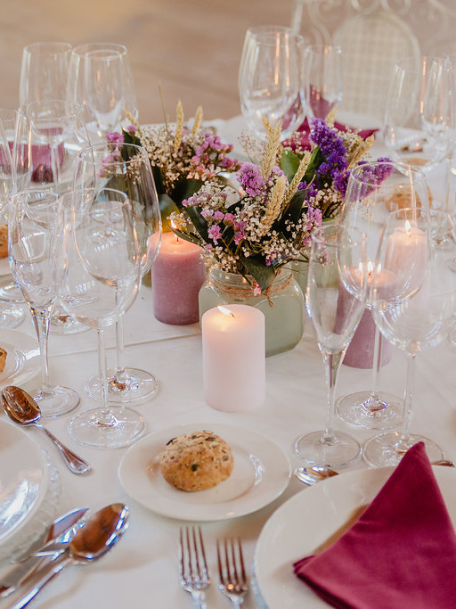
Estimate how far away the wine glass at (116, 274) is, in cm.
108.0
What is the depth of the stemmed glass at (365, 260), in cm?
101.5
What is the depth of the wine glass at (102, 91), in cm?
180.7
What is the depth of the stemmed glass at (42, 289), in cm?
111.1
